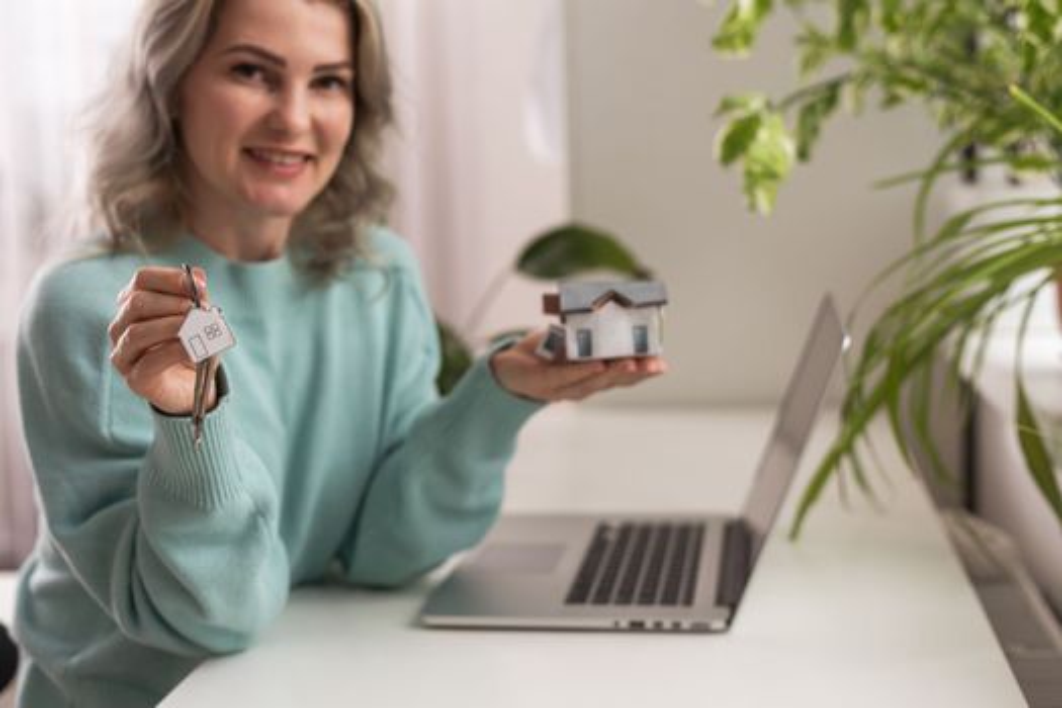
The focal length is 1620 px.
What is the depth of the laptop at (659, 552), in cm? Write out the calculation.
Endpoints: (420, 625), (846, 332)
Physical size ≈ 42.9 cm
Size in pixels = √((846 - 420)² + (625 - 332)²) = 517 px
Distance = focal length · physical size / size in pixels = 1620 · 42.9 / 517 = 134.4 cm
